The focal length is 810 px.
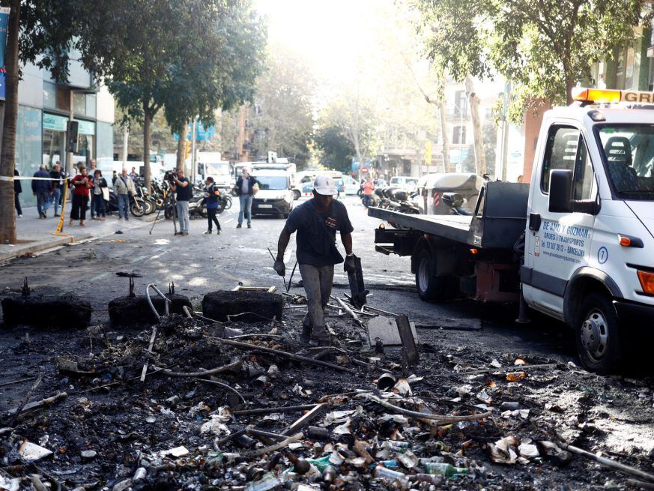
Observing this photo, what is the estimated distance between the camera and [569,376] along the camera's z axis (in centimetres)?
690

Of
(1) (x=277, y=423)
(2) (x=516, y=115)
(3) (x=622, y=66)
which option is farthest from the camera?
(3) (x=622, y=66)

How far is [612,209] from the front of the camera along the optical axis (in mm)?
6709

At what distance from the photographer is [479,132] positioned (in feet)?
114

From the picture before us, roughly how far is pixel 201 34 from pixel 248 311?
34.2 ft

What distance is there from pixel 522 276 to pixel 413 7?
1133 centimetres

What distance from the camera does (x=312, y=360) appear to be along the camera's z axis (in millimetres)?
7038

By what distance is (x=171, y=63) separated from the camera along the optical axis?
65.8 ft

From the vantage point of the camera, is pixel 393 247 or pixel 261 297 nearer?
pixel 261 297

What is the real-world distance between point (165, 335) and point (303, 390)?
6.90 feet

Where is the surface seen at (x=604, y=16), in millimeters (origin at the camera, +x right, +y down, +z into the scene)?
(5668, -4688, 16561)

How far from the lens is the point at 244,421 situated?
575 centimetres

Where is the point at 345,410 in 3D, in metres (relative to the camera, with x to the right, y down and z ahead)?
(0.14, 1.19, 5.89)

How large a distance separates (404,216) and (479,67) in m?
7.37

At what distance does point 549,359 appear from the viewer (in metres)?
7.65

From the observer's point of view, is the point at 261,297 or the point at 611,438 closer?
the point at 611,438

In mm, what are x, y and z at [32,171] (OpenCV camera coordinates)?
(-11276, -2841, 31336)

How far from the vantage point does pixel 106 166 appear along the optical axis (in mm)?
37868

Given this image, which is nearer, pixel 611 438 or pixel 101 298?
pixel 611 438

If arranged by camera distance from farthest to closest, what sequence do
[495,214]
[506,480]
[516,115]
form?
[516,115] → [495,214] → [506,480]

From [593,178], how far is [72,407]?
468 centimetres

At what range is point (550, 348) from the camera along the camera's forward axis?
8304 mm

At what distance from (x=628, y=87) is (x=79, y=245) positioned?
17.9 metres
